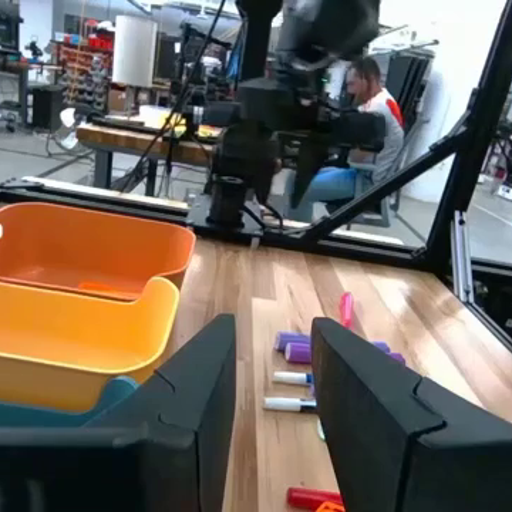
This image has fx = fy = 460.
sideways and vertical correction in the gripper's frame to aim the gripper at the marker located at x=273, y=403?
Right by 17 mm; down by 199 mm
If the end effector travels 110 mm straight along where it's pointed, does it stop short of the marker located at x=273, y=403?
Yes
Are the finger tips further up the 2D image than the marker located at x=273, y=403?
Yes
